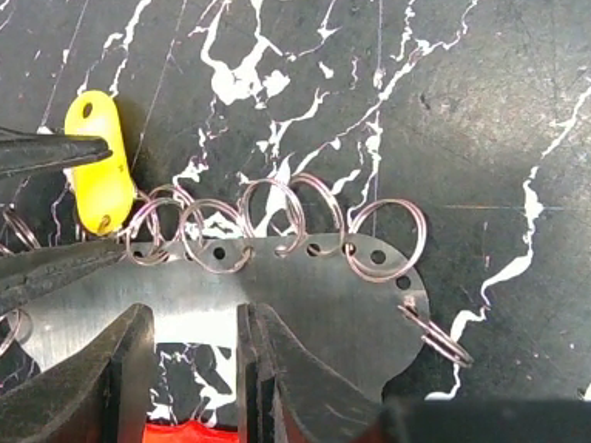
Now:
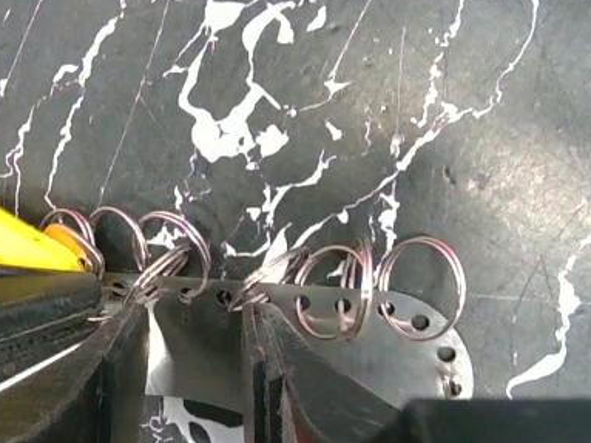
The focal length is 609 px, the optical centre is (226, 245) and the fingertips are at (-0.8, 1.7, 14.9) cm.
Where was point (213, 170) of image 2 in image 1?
[229, 111]
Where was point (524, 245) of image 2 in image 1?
[491, 159]
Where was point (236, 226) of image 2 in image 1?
[249, 157]
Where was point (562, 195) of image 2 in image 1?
[523, 111]
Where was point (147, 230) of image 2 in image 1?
[177, 167]
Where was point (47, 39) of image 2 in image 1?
[99, 14]
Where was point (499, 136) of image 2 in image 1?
[466, 64]
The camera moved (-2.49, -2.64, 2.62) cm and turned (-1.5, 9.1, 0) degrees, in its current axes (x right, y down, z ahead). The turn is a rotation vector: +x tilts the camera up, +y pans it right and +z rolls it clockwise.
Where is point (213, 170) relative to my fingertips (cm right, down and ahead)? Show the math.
In image 1: (229, 111)
Lens distortion: small
Corrected for the turn = (229, 111) rotated by (1.5, -9.1, 0) degrees = (131, 92)
Shift in x = 131 - 213 = -82 px
Pixels from centre = 131 - 226 = -95 px
Depth = (focal length * move right - pixels from centre * move ahead) / shift = (609 * (-2.49) - (-95) * 2.62) / (-82) = (-1516.41 - (-248.9)) / (-82) = -1267.51 / (-82) = 15.5 cm
Right of the camera = (x - centre x) * depth / focal length = (213 - 226) * 15.5 / 609 = -0.3 cm
Down from the camera = (y - centre y) * depth / focal length = (170 - 245) * 15.5 / 609 = -1.9 cm
Offset = (right, down, depth) - fingertips = (-0.3, -1.9, 15.5) - (-0.8, 1.7, 14.9) = (0.5, -3.6, 0.6) cm
Is that point where the fingertips would close? no
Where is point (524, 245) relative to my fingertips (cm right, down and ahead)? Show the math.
In image 1: (491, 159)
Lens distortion: small
Corrected for the turn = (491, 159) rotated by (1.5, -9.1, 0) degrees = (383, 148)
Shift in x = 383 - 524 = -141 px
Pixels from centre = 383 - 226 = 157 px
Depth = (focal length * move right - pixels from centre * move ahead) / shift = (609 * (-2.49) - 157 * 2.62) / (-141) = (-1516.41 - 411.34) / (-141) = -1927.75 / (-141) = 13.7 cm
Right of the camera = (x - centre x) * depth / focal length = (524 - 226) * 13.7 / 609 = 6.7 cm
Down from the camera = (y - centre y) * depth / focal length = (245 - 245) * 13.7 / 609 = 0.0 cm
Offset = (right, down, depth) - fingertips = (6.7, 0.0, 13.7) - (-0.8, 1.7, 14.9) = (7.5, -1.7, -1.2) cm
Is that point where the fingertips would close? no
